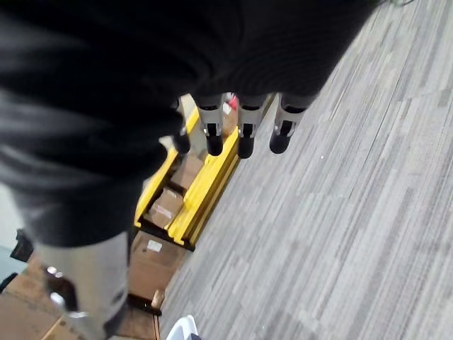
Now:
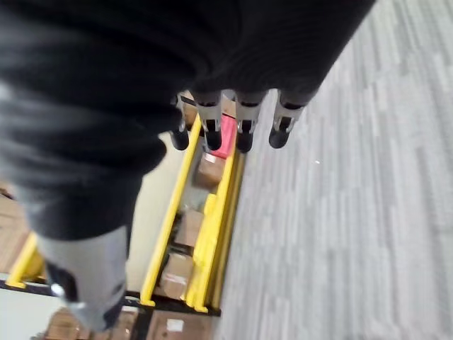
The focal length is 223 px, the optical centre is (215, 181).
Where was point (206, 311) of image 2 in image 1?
[182, 244]
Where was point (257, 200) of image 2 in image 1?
[256, 167]
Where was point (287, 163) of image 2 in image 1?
[295, 144]
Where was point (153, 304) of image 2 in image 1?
[139, 225]
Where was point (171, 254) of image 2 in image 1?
[165, 189]
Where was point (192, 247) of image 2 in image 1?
[185, 189]
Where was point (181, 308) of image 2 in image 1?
[162, 235]
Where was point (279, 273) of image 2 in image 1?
[250, 239]
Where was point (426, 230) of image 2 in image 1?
[376, 262]
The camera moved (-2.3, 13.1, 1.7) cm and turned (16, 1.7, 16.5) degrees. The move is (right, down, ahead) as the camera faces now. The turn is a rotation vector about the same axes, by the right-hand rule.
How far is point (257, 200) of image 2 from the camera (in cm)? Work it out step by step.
Match in image 1: (256, 167)
Lens distortion: small
With the camera's turn undone = (256, 167) rotated by (-16, -1.7, -16.5) degrees = (253, 219)
Parallax in y = 219 - 200 = 19 px
Pixels from centre = 219 - 181 = 38 px
Depth = (focal length · move down - pixels from centre · move ahead) / parallax = (223 · 13.1 - 38 · 1.7) / 19 = (2921.3 - 64.6) / 19 = 2856.7 / 19 = 150.4 cm
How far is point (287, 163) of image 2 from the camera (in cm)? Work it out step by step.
Match in image 1: (295, 144)
Lens distortion: small
With the camera's turn undone = (295, 144) rotated by (-16, -1.7, -16.5) degrees = (282, 186)
Parallax in y = 186 - 163 = 23 px
Pixels from centre = 186 - 181 = 5 px
Depth = (focal length · move down - pixels from centre · move ahead) / parallax = (223 · 13.1 - 5 · 1.7) / 23 = (2921.3 - 8.5) / 23 = 2912.8 / 23 = 126.6 cm
